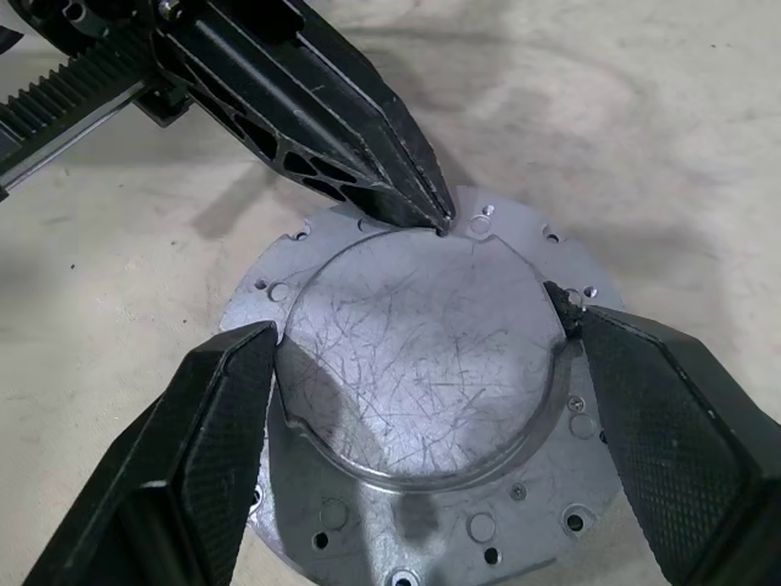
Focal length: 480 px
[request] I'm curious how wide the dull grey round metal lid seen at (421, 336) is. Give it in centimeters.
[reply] 5.5 centimeters
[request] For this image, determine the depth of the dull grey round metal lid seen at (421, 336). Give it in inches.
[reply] 3.9 inches
